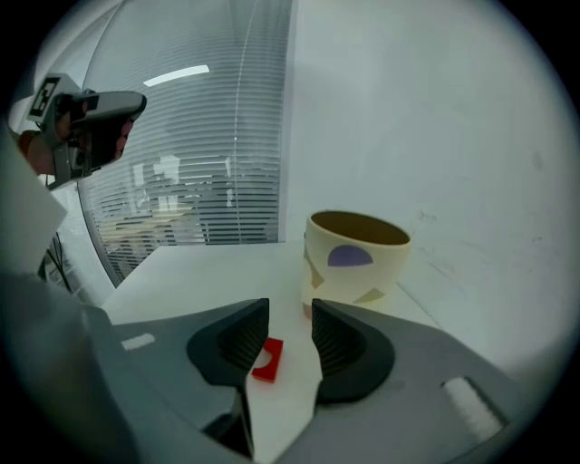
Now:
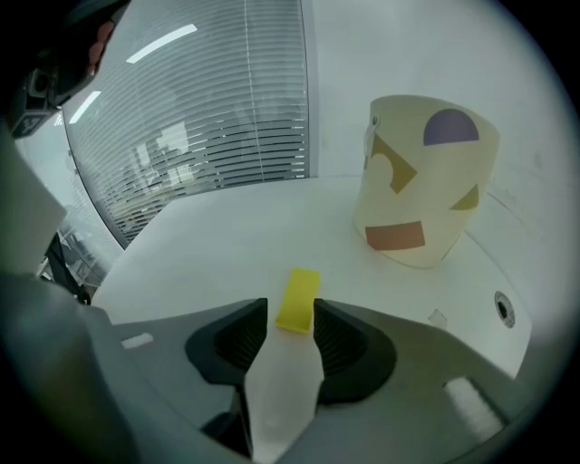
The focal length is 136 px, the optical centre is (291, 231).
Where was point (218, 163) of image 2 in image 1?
[204, 211]
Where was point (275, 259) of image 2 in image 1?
hidden
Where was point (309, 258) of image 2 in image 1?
hidden
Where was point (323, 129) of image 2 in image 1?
[292, 194]
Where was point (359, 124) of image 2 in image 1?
[323, 190]
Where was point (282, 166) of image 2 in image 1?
[257, 220]
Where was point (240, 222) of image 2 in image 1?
[214, 273]
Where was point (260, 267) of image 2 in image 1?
hidden
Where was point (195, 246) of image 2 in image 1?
[178, 289]
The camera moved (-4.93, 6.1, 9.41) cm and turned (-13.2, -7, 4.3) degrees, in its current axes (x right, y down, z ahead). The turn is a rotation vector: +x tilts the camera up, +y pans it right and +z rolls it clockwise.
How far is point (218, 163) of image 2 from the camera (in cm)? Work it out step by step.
In image 1: (204, 211)
Lens distortion: too large to triangulate
Depth by eye ≈ 40.0 cm
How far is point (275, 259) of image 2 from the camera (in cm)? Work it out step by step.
In image 1: hidden, so can't triangulate
Depth by eye ≈ 17.9 cm
